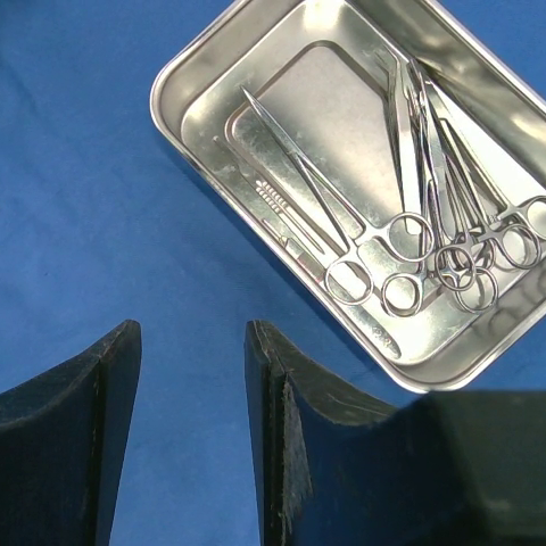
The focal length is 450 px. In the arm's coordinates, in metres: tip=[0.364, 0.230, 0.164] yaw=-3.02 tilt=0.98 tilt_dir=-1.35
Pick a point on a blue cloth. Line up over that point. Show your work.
Blue cloth: at (107, 233)
Spot straight below the gripper: (227, 324)
Offset right in the image ≈ -0.079 m
Offset up in the image ≈ 0.060 m
Image right, in the arm's axes = (cos(yaw), sin(yaw)) = (cos(-3.02), sin(-3.02)) = (-0.993, -0.121)
Image up, in the arm's axes = (-sin(yaw), cos(yaw)) = (0.121, -0.993)
Move = offset right × image right + offset up × image up = -0.079 × (-0.993, -0.121) + 0.060 × (0.121, -0.993) = (0.086, -0.050) m
New position = tip + move = (0.364, 0.230) + (0.086, -0.050) = (0.450, 0.180) m
Length of the move = √(0.086² + (-0.050)²) = 0.099 m
Lined up to begin with (within 0.02 m)? 0.099 ≥ 0.02, so no
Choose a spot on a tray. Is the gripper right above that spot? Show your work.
Tray: at (302, 56)
Spot straight below the gripper: (227, 324)
Offset right in the image ≈ 0.050 m
Offset up in the image ≈ 0.174 m
Image right, in the arm's axes = (cos(yaw), sin(yaw)) = (cos(-3.02), sin(-3.02)) = (-0.993, -0.121)
Image up, in the arm's axes = (-sin(yaw), cos(yaw)) = (0.121, -0.993)
Move = offset right × image right + offset up × image up = 0.050 × (-0.993, -0.121) + 0.174 × (0.121, -0.993) = (-0.029, -0.179) m
New position = tip + move = (0.364, 0.230) + (-0.029, -0.179) = (0.335, 0.051) m
Length of the move = √((-0.029)² + (-0.179)²) = 0.181 m
Lined up (within 0.02 m)? 0.181 ≥ 0.02, so no
